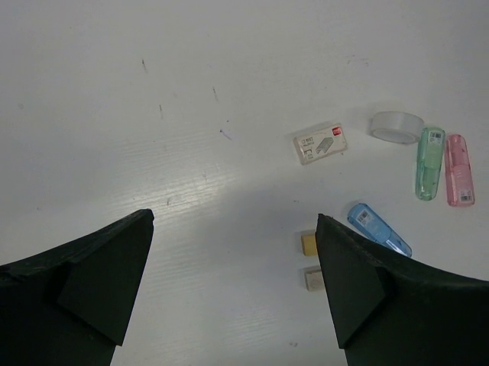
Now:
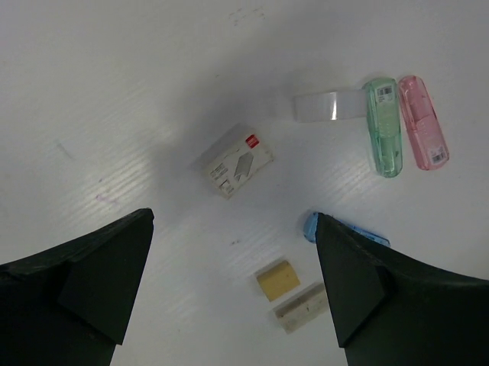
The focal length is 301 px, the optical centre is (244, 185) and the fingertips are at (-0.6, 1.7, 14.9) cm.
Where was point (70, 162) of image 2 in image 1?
[214, 102]
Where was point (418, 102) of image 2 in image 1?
[458, 152]
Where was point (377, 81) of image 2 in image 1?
[431, 128]
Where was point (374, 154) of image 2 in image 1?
[416, 179]
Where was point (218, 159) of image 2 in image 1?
[310, 134]
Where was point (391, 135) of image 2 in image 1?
[433, 166]
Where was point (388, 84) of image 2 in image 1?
[439, 131]
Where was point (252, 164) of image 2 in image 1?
[331, 146]
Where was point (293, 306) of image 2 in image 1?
[320, 270]
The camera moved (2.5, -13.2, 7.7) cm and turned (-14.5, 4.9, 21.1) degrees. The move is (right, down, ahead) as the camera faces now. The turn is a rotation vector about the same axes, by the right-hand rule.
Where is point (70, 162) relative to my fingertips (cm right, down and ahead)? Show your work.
In image 1: (214, 102)
Lens distortion: small
With the camera's turn undone = (214, 102) rotated by (14.5, -4.9, -21.1) degrees = (137, 36)
Parallax in y = 36 - 162 = -126 px
Pixels from centre = 36 - 185 = -149 px
Depth = (focal length * move down - pixels from centre * move ahead) / parallax = (301 * (-13.2) - (-149) * 7.7) / (-126) = (-3973.2 - (-1147.3)) / (-126) = -2825.9 / (-126) = 22.4 cm
Right of the camera ~ -13.1 cm
Down from the camera ~ -1.7 cm
Offset = (right, down, depth) - fingertips = (-13.1, -1.7, 22.4) - (-0.6, 1.7, 14.9) = (-12.5, -3.4, 7.5) cm
Between the fingers? no
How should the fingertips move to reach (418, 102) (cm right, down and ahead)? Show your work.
In image 1: (458, 152)
Lens distortion: small
With the camera's turn undone = (458, 152) rotated by (14.5, -4.9, -21.1) degrees = (399, 1)
Parallax in y = 1 - 102 = -101 px
Pixels from centre = 1 - 185 = -184 px
Depth = (focal length * move down - pixels from centre * move ahead) / parallax = (301 * (-13.2) - (-184) * 7.7) / (-101) = (-3973.2 - (-1416.8)) / (-101) = -2556.4 / (-101) = 25.3 cm
Right of the camera ~ 14.8 cm
Down from the camera ~ -7.1 cm
Offset = (right, down, depth) - fingertips = (14.8, -7.1, 25.3) - (-0.6, 1.7, 14.9) = (15.4, -8.8, 10.4) cm
Between the fingers? no
